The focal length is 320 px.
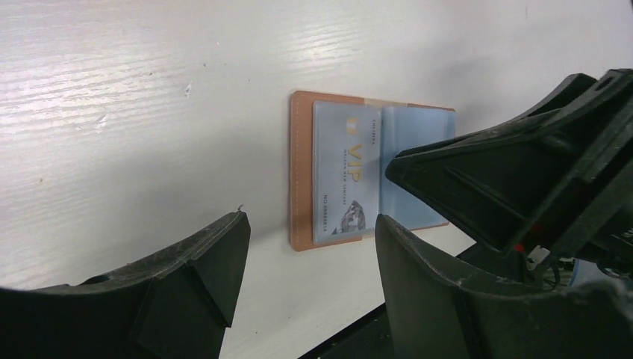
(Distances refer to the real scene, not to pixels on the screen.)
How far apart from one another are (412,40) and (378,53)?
0.04m

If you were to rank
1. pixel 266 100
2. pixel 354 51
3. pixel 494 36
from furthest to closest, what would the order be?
pixel 494 36
pixel 354 51
pixel 266 100

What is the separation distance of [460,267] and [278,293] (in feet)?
0.52

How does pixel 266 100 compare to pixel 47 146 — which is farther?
pixel 266 100

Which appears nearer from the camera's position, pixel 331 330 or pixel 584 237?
pixel 584 237

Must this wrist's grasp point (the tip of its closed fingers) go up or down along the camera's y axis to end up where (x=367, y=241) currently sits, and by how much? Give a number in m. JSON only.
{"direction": "down", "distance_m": 0.029}

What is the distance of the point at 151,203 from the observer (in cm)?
17.3

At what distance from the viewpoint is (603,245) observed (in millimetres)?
168

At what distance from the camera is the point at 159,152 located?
0.17 metres

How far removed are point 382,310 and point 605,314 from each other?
26.2 cm

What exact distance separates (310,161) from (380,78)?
8.6cm

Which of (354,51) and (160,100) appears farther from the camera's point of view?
(354,51)

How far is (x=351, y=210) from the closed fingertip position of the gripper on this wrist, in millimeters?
91

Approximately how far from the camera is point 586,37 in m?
0.40

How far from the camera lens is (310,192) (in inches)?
8.65

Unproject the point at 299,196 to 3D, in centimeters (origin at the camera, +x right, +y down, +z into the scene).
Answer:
(-1.4, 0.9, 21.6)

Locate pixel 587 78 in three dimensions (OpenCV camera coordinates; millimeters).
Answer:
(150, -59, 180)

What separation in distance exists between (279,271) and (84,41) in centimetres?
16.5

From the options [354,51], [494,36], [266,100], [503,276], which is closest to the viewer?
[266,100]

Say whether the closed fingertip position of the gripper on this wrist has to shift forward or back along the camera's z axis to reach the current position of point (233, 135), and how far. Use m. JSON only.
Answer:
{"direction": "forward", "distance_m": 0.042}

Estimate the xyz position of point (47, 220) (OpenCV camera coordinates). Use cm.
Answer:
(-12.9, 1.7, 15.1)

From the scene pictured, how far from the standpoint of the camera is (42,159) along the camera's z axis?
14.7 centimetres

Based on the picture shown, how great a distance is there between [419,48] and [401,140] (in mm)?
77

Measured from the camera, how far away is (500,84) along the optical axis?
12.59 inches

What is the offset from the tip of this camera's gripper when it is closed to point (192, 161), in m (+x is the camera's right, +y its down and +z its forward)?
(-0.067, -0.028, 0.032)

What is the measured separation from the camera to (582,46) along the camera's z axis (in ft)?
1.30

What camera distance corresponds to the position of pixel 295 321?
0.23 metres
